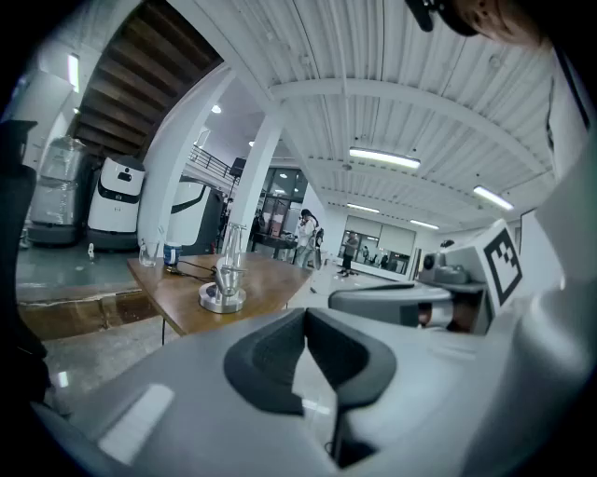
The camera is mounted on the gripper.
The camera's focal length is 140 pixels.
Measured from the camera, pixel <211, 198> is 62.7 inches away.
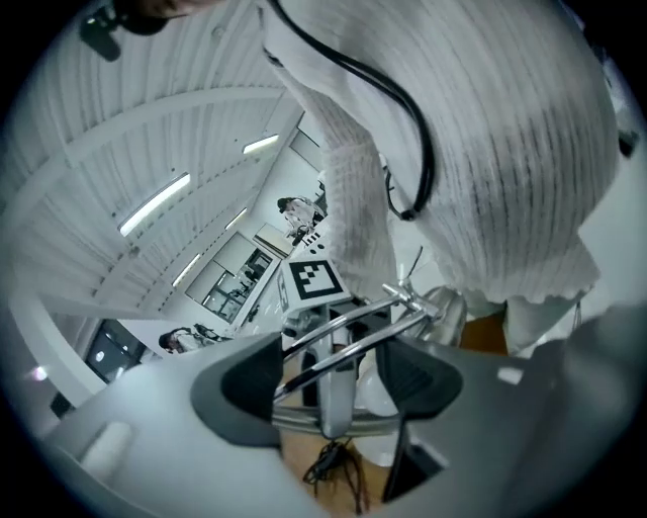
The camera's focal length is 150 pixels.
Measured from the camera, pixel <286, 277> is 6.3 inches away.
